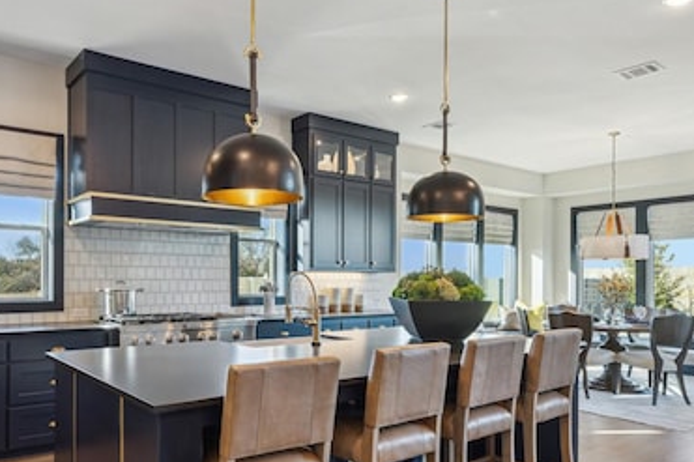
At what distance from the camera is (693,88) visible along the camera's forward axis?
5510 millimetres

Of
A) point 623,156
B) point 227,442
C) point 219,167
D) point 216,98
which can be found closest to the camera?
point 227,442

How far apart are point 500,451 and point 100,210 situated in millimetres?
3187

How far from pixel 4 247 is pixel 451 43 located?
3634mm

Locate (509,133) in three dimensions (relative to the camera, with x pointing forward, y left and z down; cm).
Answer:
(692, -180, -107)

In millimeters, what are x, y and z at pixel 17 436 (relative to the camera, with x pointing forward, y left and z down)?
(3578, 2215, 1377)

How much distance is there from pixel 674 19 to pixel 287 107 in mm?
3190

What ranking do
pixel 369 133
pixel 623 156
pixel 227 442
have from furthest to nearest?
pixel 623 156
pixel 369 133
pixel 227 442

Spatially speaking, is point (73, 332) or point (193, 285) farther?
point (193, 285)

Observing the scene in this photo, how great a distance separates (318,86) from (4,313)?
3.17m

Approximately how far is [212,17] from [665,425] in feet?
15.7

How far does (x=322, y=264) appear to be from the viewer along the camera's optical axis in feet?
19.4

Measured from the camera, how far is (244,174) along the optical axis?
2393 mm

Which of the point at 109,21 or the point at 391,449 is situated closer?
the point at 391,449

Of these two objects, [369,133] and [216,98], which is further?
[369,133]

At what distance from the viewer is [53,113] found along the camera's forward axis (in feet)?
14.8

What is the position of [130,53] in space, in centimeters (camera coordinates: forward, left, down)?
(432, 163, -132)

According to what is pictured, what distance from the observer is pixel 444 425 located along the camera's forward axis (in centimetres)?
272

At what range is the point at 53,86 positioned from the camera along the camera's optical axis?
453 centimetres

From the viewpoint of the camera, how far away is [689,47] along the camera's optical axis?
4.58 metres

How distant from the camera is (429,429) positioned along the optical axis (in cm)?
238

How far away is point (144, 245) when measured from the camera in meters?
4.88

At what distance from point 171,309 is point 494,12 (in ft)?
11.1
